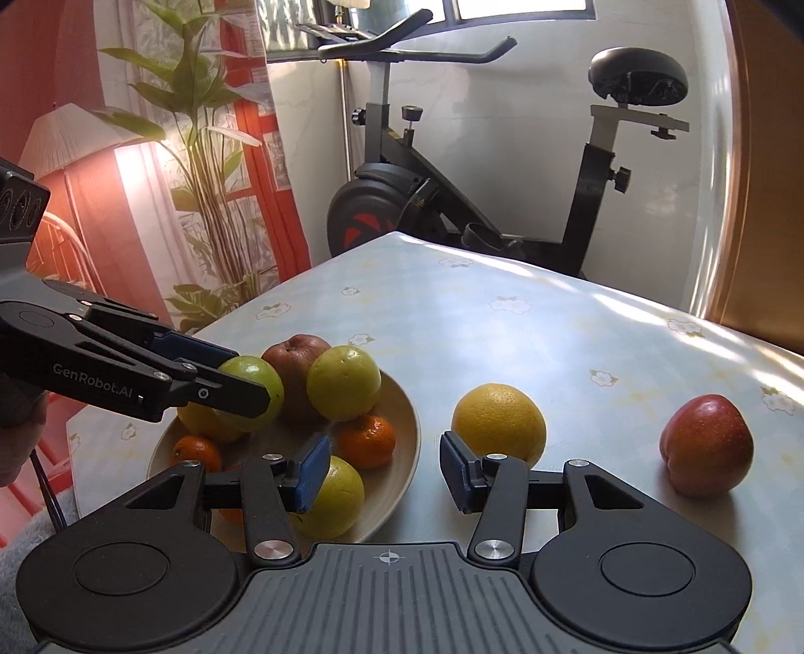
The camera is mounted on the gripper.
Q: how wide would u say the orange at x=367, y=441 is
A rough figure will do. Tell me briefly.
A: About 4 cm, judging by the image.
Q: Checking: how far is the orange at x=367, y=441 from my camera right now? A rough figure will do. Answer in a sentence.
A: I'd say 22 cm.
